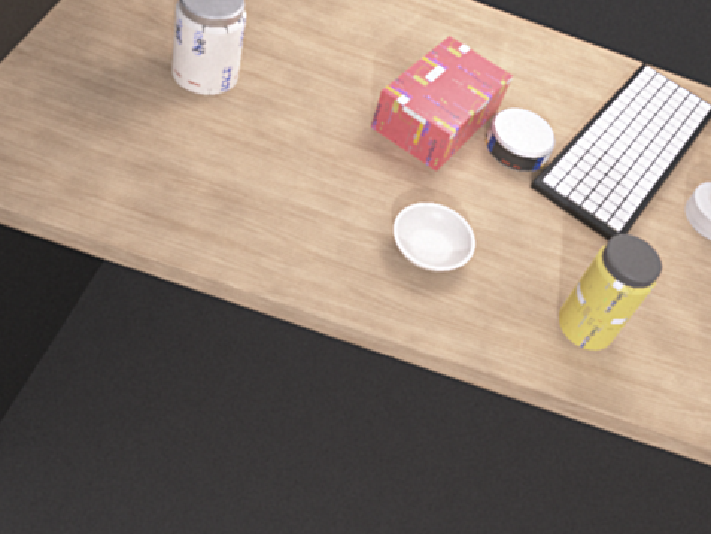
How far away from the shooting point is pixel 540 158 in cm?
105.5

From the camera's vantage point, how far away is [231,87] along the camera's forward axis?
3.437 feet

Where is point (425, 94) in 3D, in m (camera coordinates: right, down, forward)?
(0.084, -0.207, 1.026)

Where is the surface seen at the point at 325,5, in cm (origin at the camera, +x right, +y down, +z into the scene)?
(-4.2, -36.6, 119.4)

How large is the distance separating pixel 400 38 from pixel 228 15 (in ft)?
1.01

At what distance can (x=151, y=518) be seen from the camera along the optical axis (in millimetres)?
1412

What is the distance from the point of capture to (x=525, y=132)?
41.97 inches

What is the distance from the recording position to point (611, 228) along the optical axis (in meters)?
1.02

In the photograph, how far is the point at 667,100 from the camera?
3.949 feet

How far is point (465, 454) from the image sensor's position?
62.05 inches

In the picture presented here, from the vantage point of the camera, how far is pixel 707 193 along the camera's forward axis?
1.07 meters

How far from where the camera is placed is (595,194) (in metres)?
1.05

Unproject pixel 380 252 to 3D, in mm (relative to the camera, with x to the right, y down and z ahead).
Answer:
(28, -16, 950)

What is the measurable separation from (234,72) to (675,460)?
3.787 ft
